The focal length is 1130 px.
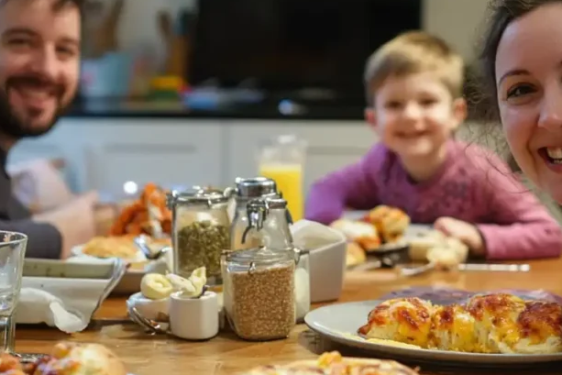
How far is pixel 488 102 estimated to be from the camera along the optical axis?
170cm

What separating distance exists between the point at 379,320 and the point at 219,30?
4.29 m

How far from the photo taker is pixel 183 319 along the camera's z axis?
1407 mm

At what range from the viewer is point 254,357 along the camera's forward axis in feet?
4.32

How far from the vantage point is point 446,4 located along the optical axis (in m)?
5.51

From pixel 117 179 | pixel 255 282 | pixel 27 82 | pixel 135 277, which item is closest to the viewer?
pixel 255 282

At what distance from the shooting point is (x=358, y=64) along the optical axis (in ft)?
17.8

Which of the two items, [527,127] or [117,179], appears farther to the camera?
[117,179]

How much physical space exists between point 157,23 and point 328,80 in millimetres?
918

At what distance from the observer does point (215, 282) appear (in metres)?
1.64

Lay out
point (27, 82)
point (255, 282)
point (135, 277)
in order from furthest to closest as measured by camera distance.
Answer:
point (27, 82)
point (135, 277)
point (255, 282)

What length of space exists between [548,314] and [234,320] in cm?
39

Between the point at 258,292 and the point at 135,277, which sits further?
the point at 135,277

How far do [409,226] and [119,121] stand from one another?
8.74 ft

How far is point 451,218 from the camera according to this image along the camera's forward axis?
7.68 feet

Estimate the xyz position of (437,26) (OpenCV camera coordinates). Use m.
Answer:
(0.77, -0.80, 5.55)

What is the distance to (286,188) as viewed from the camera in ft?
8.33

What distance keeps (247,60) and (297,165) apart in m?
3.00

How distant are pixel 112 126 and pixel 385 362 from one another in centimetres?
396

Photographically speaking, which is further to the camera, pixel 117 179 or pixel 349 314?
pixel 117 179

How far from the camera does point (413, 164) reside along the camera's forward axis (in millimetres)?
2619

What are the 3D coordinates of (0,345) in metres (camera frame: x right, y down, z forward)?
(-0.32, 0.18, 1.30)

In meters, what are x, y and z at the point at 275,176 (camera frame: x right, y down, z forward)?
(-0.01, -0.02, 2.54)
